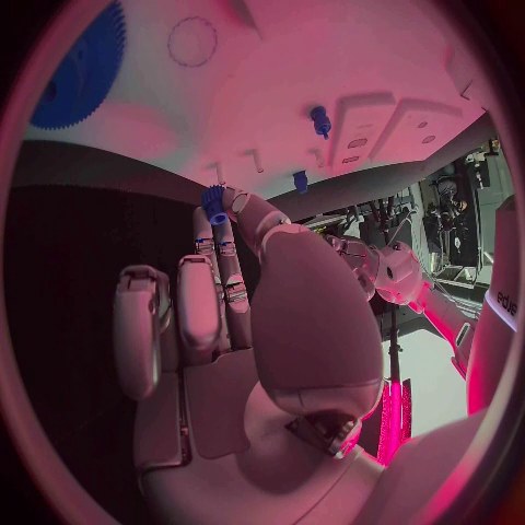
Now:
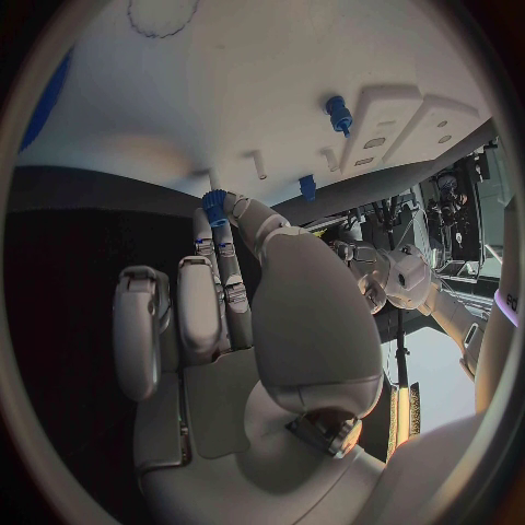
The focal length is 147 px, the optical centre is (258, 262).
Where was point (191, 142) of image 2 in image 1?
[204, 140]
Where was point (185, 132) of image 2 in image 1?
[200, 133]
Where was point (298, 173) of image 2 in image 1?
[291, 168]
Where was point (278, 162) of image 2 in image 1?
[273, 159]
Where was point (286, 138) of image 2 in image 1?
[279, 139]
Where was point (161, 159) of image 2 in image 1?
[179, 151]
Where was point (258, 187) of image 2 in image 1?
[257, 180]
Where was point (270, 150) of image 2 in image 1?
[266, 149]
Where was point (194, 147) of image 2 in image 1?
[206, 144]
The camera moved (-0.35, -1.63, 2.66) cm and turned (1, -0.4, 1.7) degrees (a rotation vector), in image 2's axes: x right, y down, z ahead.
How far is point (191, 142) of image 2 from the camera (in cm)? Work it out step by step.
In image 1: (204, 140)
Lens distortion: too large to triangulate
Depth ≈ 7.8 cm
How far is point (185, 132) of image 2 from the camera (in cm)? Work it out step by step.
In image 1: (200, 133)
Lens distortion: too large to triangulate
Depth ≈ 6.8 cm
